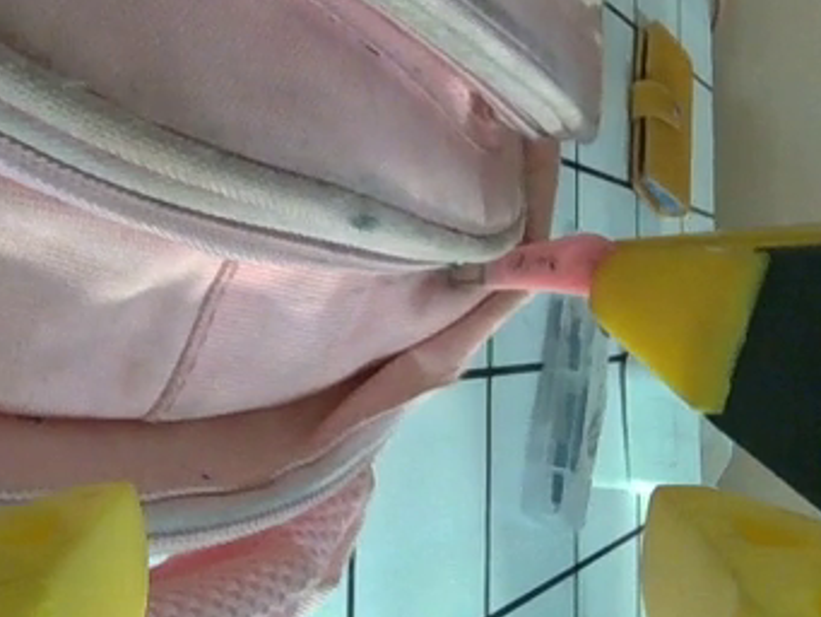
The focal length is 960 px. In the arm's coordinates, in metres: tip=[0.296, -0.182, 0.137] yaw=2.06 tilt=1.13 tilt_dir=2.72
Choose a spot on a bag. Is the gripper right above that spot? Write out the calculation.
Bag: pixel (92, 83)
Going straight down, the gripper lands at: (6, 475)
Gap right in the picture ≈ -0.014 m, after correcting for the viewing angle (in raw pixels, the point is right of the landing spot)
Gap up in the picture ≈ 0.046 m
Picture right, in the arm's axes = (cos(yaw), sin(yaw)) = (cos(2.06), sin(2.06)) = (-0.470, 0.883)
Picture up, in the arm's axes = (-sin(yaw), cos(yaw)) = (-0.883, -0.470)
Move = gap right × picture right + gap up × picture up = -0.014 × (-0.470, 0.883) + 0.046 × (-0.883, -0.470) = (-0.034, -0.034) m
Goal = tip + move = (0.296, -0.182) + (-0.034, -0.034) = (0.262, -0.216) m
Length of the move = √((-0.034)² + (-0.034)²) = 0.048 m
Lined up (within 0.02 m)? 0.048 ≥ 0.02, so no
